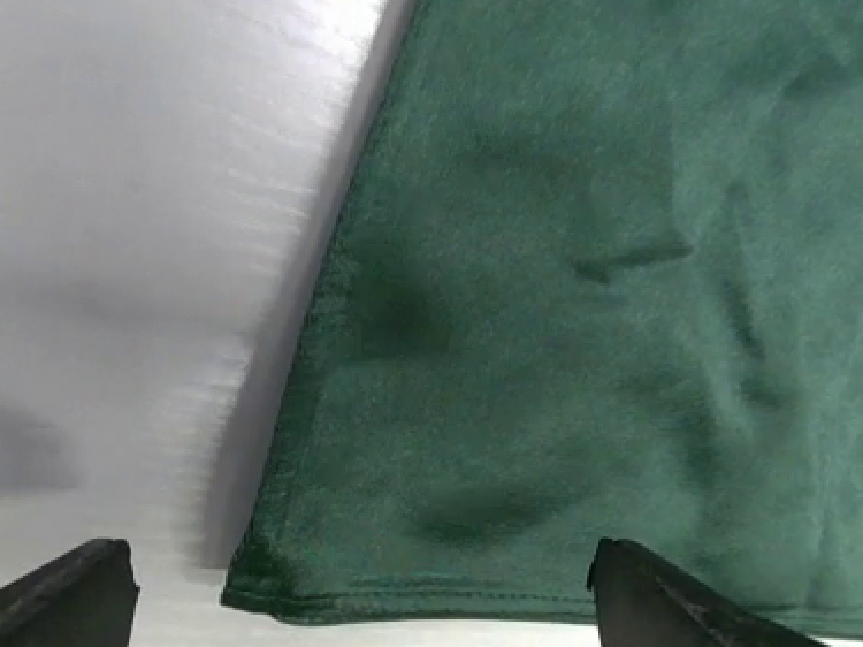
Question: gripper to the fabric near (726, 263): go left or go right?
Answer: Compared with the jaws, the fabric is off to the right.

Question: What's the distance from my viewpoint to the fabric in inches?
Answer: Measured from the camera, the fabric is 7.4in away.

